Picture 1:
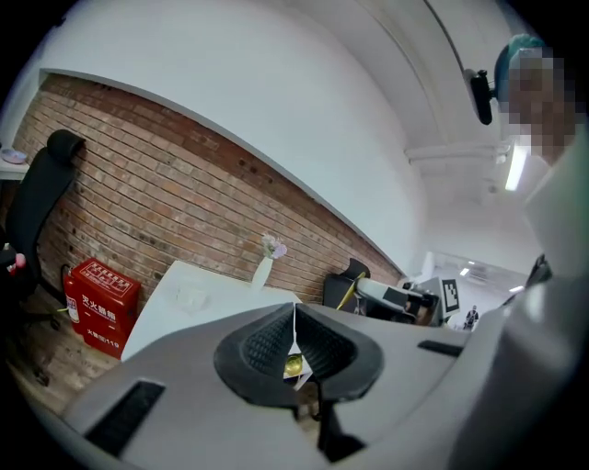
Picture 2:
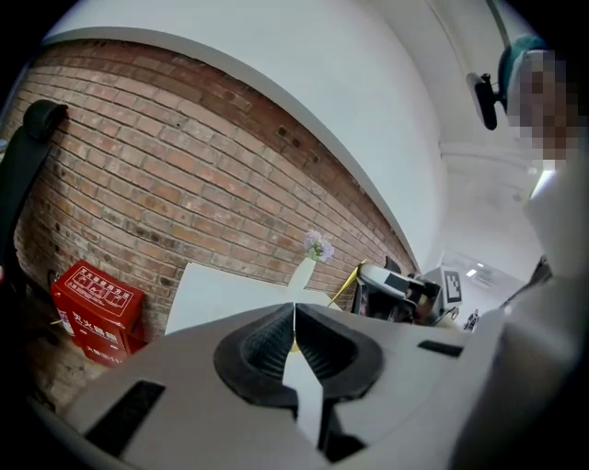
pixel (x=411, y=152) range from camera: 760 mm
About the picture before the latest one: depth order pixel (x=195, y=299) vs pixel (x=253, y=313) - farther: pixel (x=195, y=299)
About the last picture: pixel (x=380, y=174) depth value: 636 mm
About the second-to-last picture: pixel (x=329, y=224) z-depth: 1117 mm
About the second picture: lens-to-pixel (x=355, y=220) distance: 852 mm
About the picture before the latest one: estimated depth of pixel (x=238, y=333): 61 mm
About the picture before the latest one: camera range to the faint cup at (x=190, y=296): 383 mm
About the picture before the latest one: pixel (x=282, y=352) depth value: 86 mm
